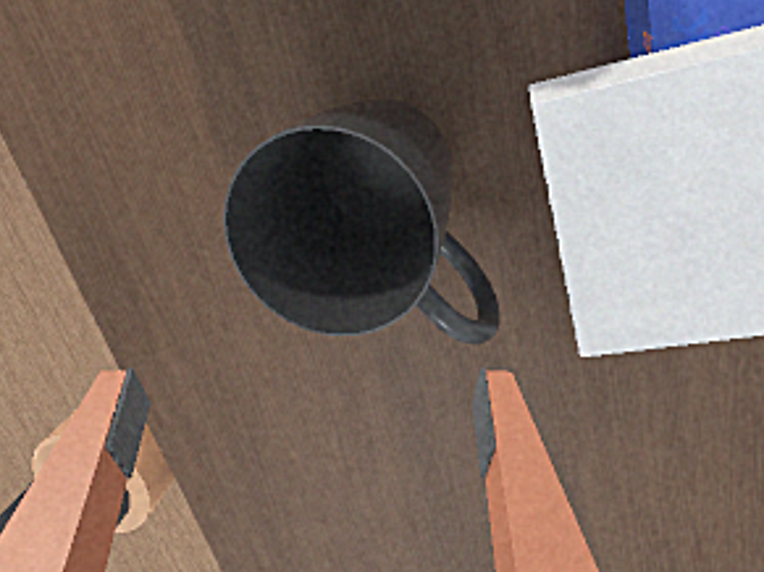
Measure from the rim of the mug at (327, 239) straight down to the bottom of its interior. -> ~9.6cm
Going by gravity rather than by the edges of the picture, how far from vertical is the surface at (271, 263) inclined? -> ~1 deg
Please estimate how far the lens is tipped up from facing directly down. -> ~28 deg
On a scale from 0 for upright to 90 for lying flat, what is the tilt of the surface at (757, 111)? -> ~58 deg
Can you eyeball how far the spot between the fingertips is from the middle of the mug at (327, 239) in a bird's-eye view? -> ~2.1cm
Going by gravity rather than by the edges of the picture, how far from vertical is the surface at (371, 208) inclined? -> ~90 deg
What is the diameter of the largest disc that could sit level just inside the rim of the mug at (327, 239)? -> ~7.6cm
